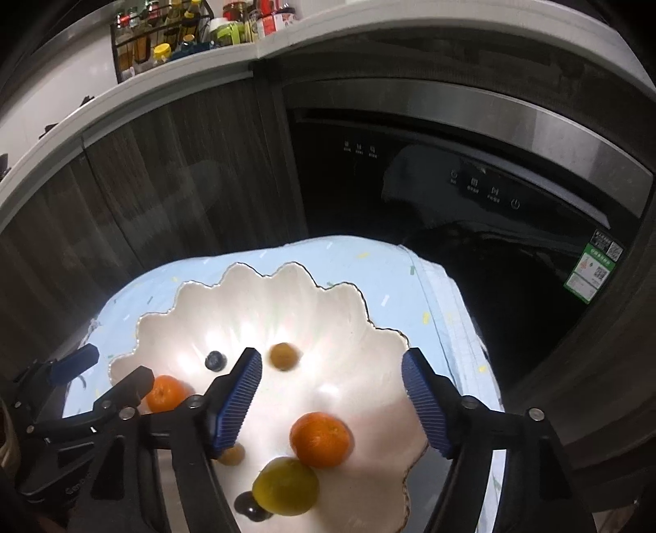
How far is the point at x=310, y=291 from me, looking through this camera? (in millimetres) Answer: About 228 millimetres
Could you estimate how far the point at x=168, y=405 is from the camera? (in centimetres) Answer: About 17.7 centimetres
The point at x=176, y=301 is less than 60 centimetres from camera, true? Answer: Yes
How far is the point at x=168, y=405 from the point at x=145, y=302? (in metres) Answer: About 0.219 metres
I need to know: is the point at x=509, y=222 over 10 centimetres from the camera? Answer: Yes
